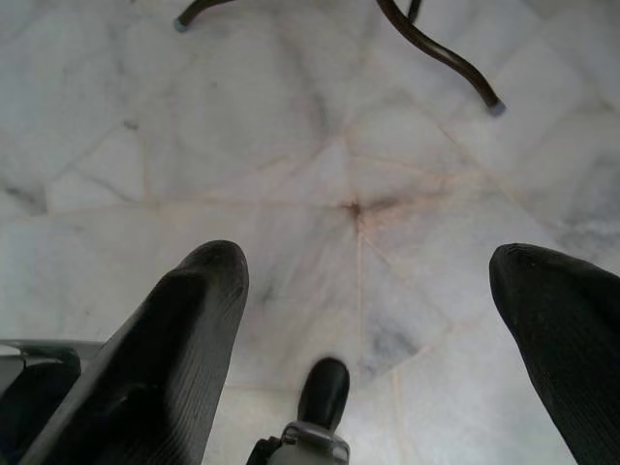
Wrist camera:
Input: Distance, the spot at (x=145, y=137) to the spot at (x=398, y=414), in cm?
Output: Around 71.1 cm.
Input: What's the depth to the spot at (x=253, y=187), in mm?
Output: Around 728 mm.
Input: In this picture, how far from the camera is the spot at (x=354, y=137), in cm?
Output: Estimated at 72.8 cm.
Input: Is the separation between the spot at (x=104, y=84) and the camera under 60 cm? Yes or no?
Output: No
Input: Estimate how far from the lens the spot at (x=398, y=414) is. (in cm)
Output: It's 63.2 cm away.
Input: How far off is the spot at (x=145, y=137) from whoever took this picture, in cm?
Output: The camera is 80.6 cm from the spot at (x=145, y=137).
